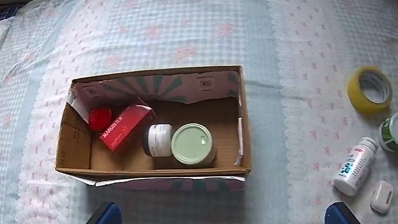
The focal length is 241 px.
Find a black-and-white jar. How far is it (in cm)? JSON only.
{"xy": [158, 138], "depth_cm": 38.0}
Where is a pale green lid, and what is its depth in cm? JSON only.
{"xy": [192, 143], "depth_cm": 38.6}
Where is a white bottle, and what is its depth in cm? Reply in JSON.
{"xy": [355, 166], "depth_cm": 35.7}
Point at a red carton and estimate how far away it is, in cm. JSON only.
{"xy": [125, 129], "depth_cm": 40.0}
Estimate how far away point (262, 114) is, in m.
0.44
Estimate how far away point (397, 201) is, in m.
0.36
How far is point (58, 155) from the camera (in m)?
0.33
